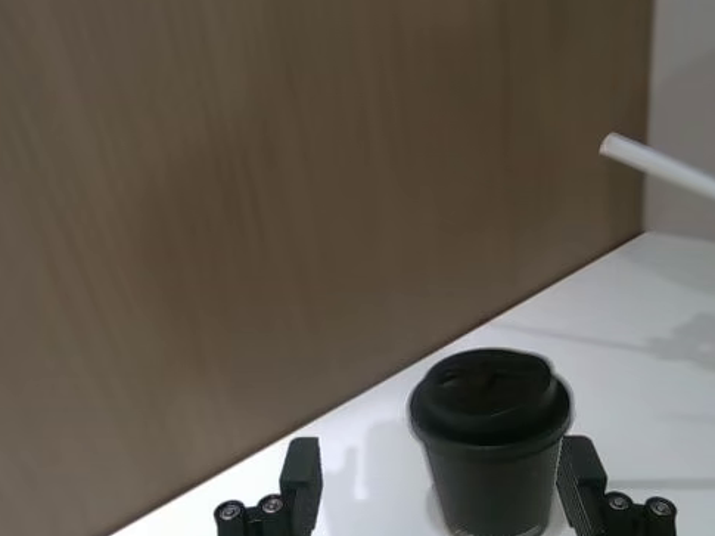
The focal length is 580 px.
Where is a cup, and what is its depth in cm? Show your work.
Location: (490, 408)
Edge pixels: (430, 471), (569, 422)
Apparent size = √((569 − 430)² + (471 − 422)²) = 147 px
True size ≈ 7.6 cm
Distance = focal length × true size ÷ apparent size = 580 × 7.6 ÷ 147 = 30.0 cm
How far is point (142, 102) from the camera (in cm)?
33.4
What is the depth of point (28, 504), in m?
0.349
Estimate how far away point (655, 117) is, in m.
0.733
